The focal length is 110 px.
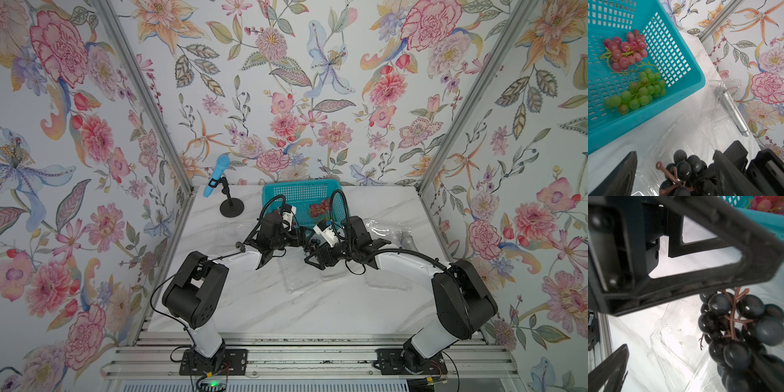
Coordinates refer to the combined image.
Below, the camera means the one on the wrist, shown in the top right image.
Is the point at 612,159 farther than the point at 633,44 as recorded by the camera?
No

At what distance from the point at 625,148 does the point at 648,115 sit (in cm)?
10.5

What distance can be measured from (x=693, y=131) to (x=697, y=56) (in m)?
0.360

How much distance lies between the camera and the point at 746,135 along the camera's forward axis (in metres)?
0.500

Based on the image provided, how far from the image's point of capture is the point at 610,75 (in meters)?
0.211

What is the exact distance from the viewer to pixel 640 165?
0.618 ft

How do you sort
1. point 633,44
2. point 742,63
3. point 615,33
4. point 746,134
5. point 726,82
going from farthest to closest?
point 726,82 → point 742,63 → point 746,134 → point 615,33 → point 633,44

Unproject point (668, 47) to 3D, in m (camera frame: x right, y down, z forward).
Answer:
(-0.046, -0.120, 0.272)

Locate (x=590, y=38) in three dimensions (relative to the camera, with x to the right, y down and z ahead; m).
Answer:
(-0.203, -0.118, 0.212)

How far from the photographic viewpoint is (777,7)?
0.496m

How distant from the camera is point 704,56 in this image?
0.596m

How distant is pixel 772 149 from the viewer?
0.608 meters

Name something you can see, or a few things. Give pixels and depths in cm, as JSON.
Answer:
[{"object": "silver cylinder", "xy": [734, 115], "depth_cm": 49.0}]

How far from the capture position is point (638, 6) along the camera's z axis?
25.3 centimetres

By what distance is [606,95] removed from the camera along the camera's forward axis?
0.627ft

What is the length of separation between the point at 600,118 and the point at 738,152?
211 millimetres

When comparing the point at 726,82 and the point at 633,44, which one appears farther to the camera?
the point at 726,82

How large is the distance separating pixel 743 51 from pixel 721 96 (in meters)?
0.294
